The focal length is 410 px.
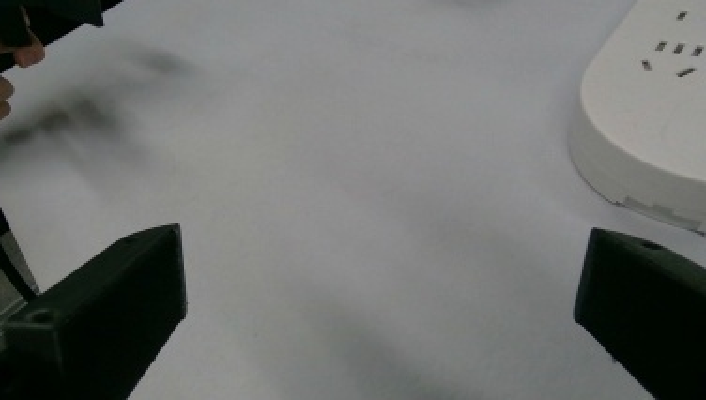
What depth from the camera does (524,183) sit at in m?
0.191

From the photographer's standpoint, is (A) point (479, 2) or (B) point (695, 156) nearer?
(B) point (695, 156)

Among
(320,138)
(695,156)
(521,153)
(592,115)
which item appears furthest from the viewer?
(320,138)

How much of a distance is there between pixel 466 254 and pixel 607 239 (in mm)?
93

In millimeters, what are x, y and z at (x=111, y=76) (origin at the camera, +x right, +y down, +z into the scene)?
(-230, -118, 379)

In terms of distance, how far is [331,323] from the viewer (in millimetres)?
172

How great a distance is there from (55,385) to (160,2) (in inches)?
20.46

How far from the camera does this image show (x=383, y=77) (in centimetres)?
26.6

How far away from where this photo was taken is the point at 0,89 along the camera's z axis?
28.4 cm

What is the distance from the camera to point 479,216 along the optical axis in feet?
0.610

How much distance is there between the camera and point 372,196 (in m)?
0.209

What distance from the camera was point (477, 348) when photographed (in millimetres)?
152

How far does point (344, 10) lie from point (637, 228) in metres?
0.267

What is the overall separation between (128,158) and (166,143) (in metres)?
0.030

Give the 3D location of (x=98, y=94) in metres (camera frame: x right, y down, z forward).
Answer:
(-0.233, -0.096, 0.364)

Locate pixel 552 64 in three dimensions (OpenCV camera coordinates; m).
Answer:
(0.112, -0.076, 0.233)

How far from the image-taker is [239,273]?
0.659 ft

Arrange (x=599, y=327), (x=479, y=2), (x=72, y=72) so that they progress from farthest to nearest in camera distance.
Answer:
(x=72, y=72) → (x=479, y=2) → (x=599, y=327)

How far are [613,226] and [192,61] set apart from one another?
0.336m

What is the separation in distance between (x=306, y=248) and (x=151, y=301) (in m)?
0.131

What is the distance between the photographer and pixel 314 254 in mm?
196

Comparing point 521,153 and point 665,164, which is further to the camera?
point 521,153

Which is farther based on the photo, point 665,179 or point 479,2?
point 479,2
